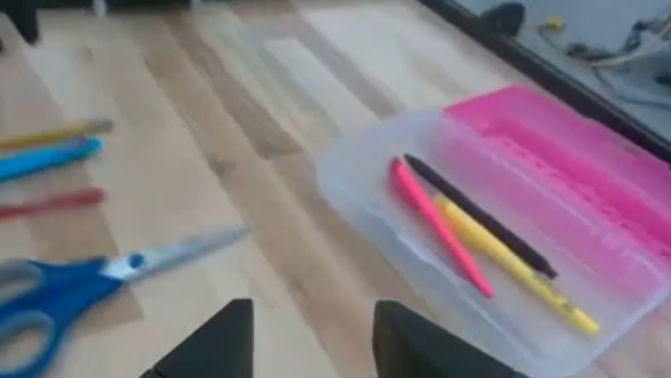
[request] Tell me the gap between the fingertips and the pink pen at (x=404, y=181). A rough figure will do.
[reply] 33 cm.
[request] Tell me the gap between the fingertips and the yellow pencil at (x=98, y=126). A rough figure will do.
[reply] 37 cm.
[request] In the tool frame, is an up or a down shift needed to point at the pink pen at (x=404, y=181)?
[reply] Down.
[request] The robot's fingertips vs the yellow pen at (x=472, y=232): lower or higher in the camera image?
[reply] Lower.
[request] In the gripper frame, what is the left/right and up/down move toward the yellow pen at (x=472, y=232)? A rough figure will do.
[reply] Right: 13 cm, down: 8 cm.
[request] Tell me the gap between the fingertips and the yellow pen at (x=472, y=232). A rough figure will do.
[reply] 31 cm.
